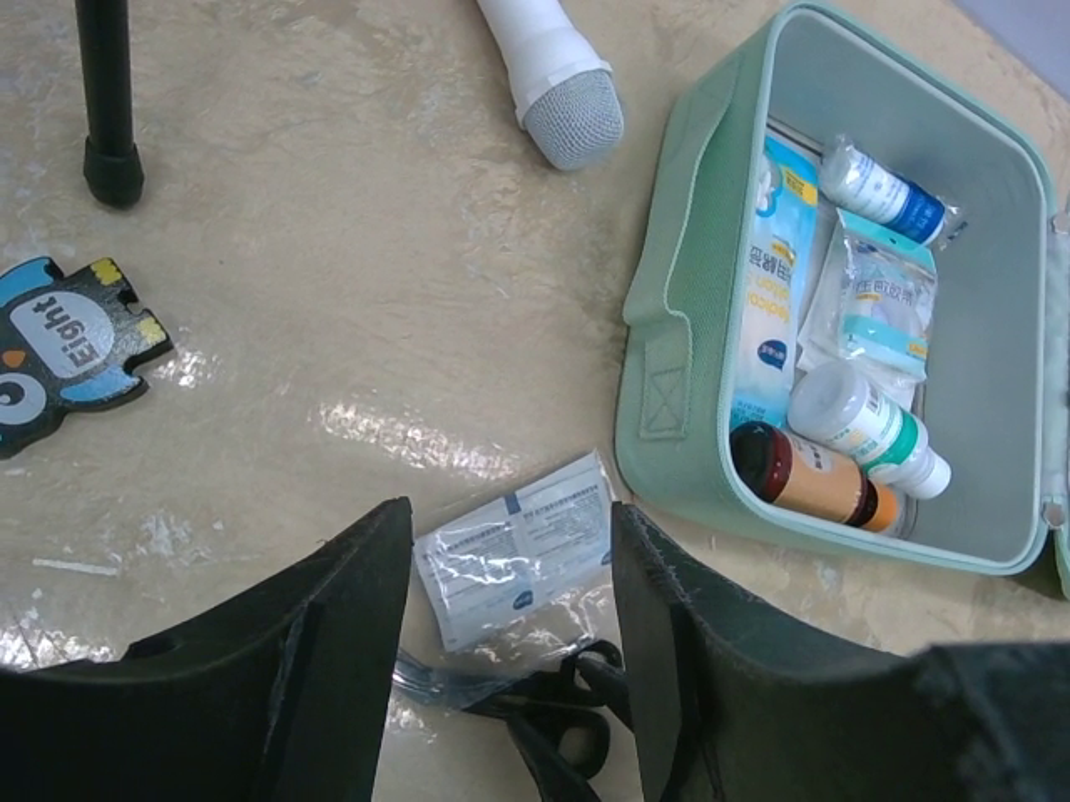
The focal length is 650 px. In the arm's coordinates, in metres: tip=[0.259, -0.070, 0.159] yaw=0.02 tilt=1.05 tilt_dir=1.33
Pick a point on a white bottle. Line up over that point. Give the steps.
White bottle: at (838, 410)
Spot straight below the gripper: (381, 509)
Gap right in the picture: about 0.225 m
Gap up in the picture: about 0.051 m
Picture right, in the arm's axes = (cos(yaw), sin(yaw)) = (cos(0.02), sin(0.02)) = (1.000, 0.020)
Picture up, in the arm's axes = (-sin(yaw), cos(yaw)) = (-0.020, 1.000)
Move = gap right * picture right + gap up * picture up = 0.225 * (1.000, 0.020) + 0.051 * (-0.020, 1.000) = (0.224, 0.055) m
Target = tip + move = (0.259, -0.070) + (0.224, 0.055) = (0.483, -0.015) m
Length of the move = sqrt(0.224^2 + 0.055^2) = 0.231 m
Lined up already (within 0.02 m)? 0.231 >= 0.02, so no
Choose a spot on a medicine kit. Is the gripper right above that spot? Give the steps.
Medicine kit: at (815, 76)
Spot straight below the gripper: (381, 509)
Gap right in the picture: about 0.210 m
Gap up in the picture: about 0.231 m
Picture right, in the arm's axes = (cos(yaw), sin(yaw)) = (cos(0.02), sin(0.02)) = (1.000, 0.020)
Picture up, in the arm's axes = (-sin(yaw), cos(yaw)) = (-0.020, 1.000)
Move = gap right * picture right + gap up * picture up = 0.210 * (1.000, 0.020) + 0.231 * (-0.020, 1.000) = (0.205, 0.235) m
Target = tip + move = (0.259, -0.070) + (0.205, 0.235) = (0.464, 0.165) m
Length of the move = sqrt(0.205^2 + 0.235^2) = 0.312 m
Lined up (within 0.02 m)? 0.312 >= 0.02, so no
